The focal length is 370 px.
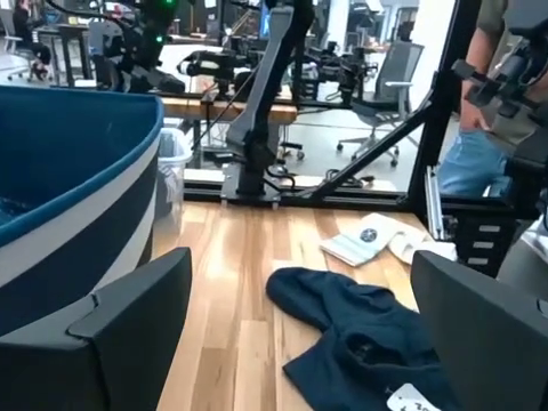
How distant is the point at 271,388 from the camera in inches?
16.54

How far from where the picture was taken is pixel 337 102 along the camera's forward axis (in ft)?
7.385

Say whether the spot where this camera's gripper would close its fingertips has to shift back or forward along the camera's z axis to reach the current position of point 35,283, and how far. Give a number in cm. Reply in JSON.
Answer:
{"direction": "forward", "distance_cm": 11.8}

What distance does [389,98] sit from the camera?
4.259 meters

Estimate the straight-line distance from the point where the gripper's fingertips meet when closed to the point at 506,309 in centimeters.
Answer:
5.3

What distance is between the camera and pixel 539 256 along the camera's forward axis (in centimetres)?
280.5

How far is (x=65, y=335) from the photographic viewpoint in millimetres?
60

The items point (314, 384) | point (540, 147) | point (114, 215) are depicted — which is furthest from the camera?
point (540, 147)

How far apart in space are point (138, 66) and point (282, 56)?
0.928 feet

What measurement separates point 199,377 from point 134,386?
39.8 cm

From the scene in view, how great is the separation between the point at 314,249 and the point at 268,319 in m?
0.214

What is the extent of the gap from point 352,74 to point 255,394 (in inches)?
81.00

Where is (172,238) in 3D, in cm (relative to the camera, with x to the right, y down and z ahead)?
(-19.5, 6.3, 70.9)

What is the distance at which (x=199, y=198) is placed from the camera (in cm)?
87.1

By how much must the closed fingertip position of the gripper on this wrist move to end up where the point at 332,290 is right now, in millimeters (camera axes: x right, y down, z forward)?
(76, 102, 423)

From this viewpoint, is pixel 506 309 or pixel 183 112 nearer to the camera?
pixel 506 309

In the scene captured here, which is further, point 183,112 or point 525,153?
point 183,112

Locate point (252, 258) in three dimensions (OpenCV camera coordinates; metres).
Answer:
(-0.038, 0.095, 0.662)

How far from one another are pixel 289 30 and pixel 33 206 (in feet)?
1.739

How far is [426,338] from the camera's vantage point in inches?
18.11

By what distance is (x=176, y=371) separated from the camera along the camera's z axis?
433mm

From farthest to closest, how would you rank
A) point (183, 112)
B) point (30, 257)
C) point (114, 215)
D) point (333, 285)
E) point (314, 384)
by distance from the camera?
point (183, 112) → point (333, 285) → point (314, 384) → point (114, 215) → point (30, 257)

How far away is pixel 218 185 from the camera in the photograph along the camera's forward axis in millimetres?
907

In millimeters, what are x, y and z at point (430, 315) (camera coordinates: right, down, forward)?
(41, 29, 96)

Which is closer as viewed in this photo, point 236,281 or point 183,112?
point 236,281

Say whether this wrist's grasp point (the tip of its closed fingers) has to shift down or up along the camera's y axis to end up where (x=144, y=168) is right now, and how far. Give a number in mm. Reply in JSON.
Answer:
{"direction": "up", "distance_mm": 58}

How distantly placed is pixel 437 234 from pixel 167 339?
2.561 feet
